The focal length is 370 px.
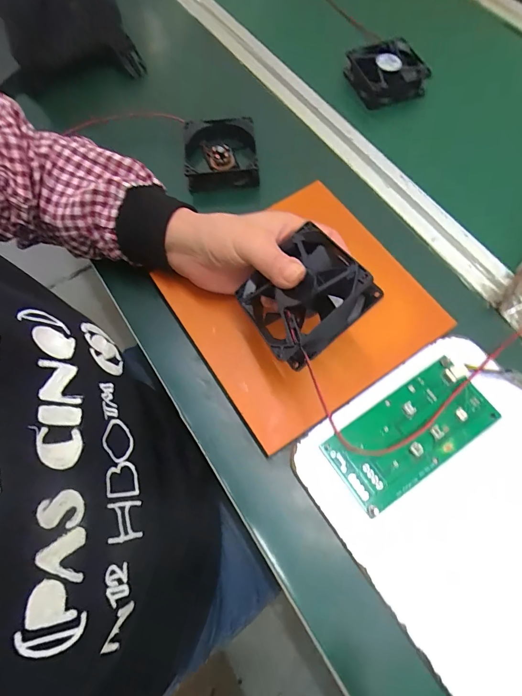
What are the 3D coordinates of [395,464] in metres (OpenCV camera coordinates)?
(0.104, 0.090, 0.287)

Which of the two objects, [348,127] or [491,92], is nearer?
[348,127]

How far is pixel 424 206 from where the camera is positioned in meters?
0.399

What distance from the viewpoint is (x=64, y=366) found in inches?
8.93

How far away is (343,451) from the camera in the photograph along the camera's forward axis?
29.4 cm

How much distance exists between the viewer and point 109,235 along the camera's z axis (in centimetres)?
31.9

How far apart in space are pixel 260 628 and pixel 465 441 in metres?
0.865

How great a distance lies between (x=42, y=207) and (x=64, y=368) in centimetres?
19.0

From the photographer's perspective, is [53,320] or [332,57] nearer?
[53,320]

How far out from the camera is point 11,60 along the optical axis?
1.481 ft

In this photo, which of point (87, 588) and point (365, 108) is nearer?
point (87, 588)

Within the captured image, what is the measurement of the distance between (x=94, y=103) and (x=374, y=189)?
0.429m

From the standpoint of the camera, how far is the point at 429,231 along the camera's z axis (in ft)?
1.281

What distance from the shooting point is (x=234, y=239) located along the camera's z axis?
0.273 metres

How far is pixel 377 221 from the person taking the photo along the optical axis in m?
0.440

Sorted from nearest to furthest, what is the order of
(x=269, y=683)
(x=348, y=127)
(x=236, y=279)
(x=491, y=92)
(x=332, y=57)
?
1. (x=236, y=279)
2. (x=348, y=127)
3. (x=491, y=92)
4. (x=332, y=57)
5. (x=269, y=683)

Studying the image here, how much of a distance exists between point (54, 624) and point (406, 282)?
1.139ft

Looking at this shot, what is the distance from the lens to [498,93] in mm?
606

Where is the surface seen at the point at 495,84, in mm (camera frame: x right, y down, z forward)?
(368, -413, 583)

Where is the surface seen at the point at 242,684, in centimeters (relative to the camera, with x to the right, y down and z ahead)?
(-4.3, 77.5, 85.6)

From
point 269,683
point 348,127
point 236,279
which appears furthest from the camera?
point 269,683

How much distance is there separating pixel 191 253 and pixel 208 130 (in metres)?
0.230

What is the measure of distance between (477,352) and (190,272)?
9.92 inches
